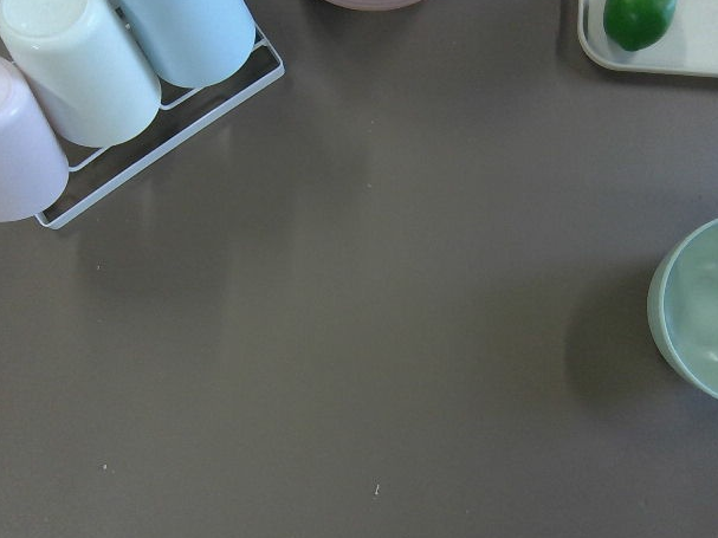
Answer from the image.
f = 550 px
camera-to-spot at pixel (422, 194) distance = 43.8 centimetres
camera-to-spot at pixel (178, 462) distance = 41.5 centimetres
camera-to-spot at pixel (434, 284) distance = 43.1 centimetres
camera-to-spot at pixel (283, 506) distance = 41.2 centimetres
